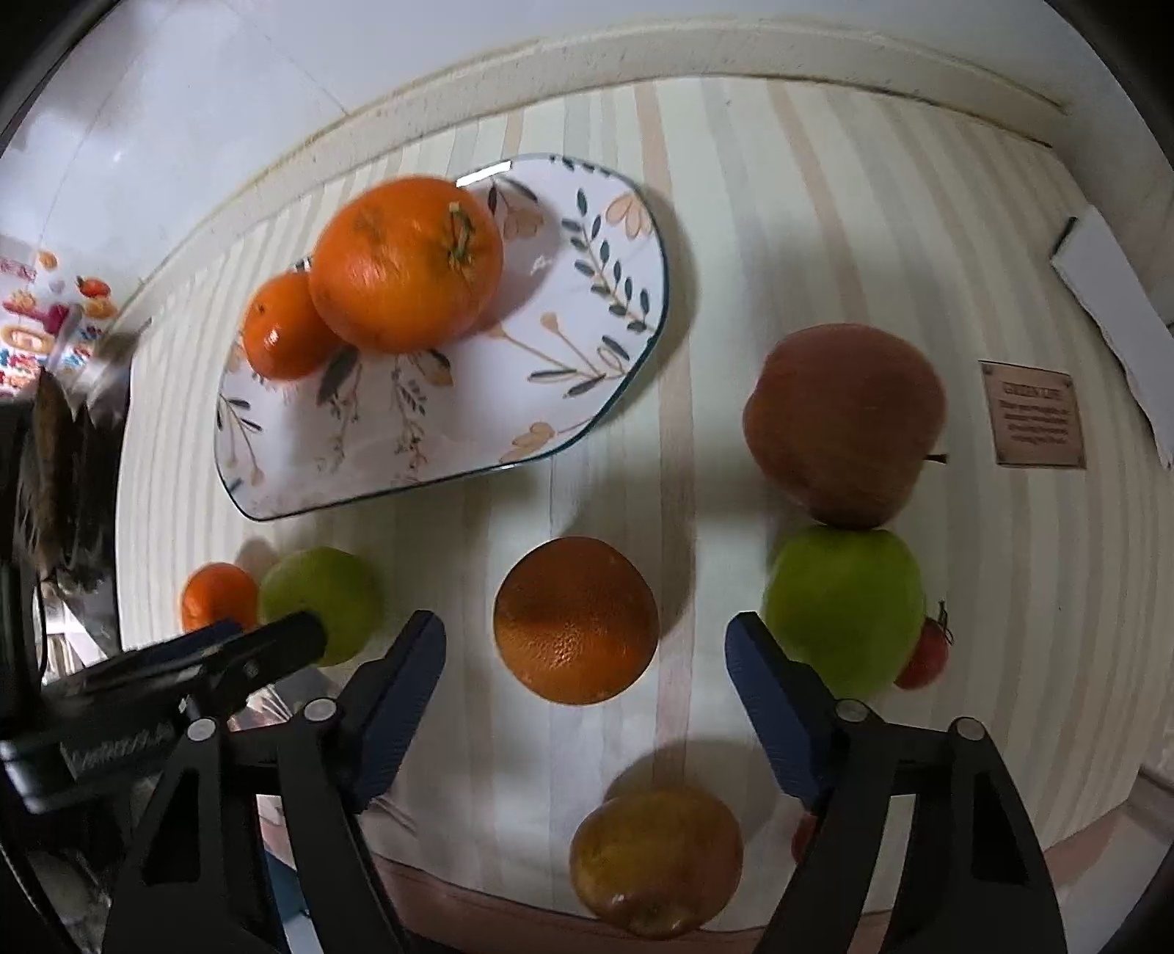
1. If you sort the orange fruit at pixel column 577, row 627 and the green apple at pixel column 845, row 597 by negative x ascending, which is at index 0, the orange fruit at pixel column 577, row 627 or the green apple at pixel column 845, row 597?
The green apple.
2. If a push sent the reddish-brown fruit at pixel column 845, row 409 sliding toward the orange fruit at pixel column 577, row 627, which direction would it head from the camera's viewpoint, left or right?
Left.
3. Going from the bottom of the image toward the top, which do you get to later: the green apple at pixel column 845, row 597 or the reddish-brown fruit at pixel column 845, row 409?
The reddish-brown fruit.
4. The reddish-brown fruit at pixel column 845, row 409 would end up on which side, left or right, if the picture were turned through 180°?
Left.
